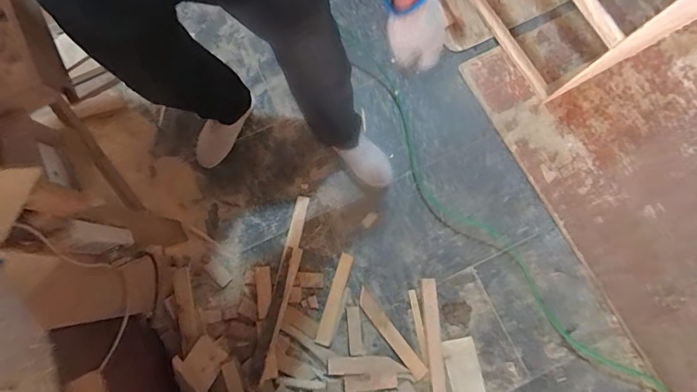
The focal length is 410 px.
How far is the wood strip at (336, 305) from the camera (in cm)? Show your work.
Opposite edges: (350, 254), (322, 345)
Physical size: about 25.1 cm
Size in the image = sqrt((350 - 322)^2 + (345 - 254)^2) = 95 px
Distance from the camera = focal length * physical size / size in the image = 410 * 25.1 / 95 = 108.3 cm
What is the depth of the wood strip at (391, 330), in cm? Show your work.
Opposite edges: (360, 294), (424, 378)
Physical size: about 26.9 cm
Size in the image = sqrt((424 - 360)^2 + (378 - 294)^2) = 106 px
Distance from the camera = focal length * physical size / size in the image = 410 * 26.9 / 106 = 104.0 cm
